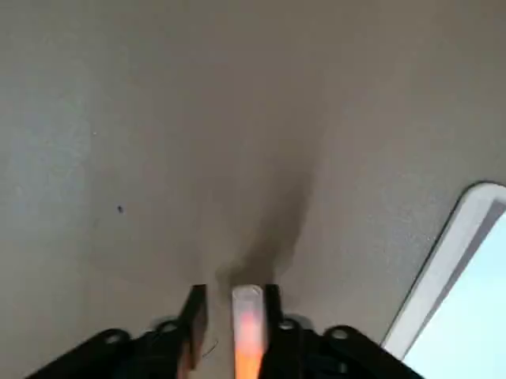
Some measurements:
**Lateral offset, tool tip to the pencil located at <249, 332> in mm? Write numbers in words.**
six millimetres right

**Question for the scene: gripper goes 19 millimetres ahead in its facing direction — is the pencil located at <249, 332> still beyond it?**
no

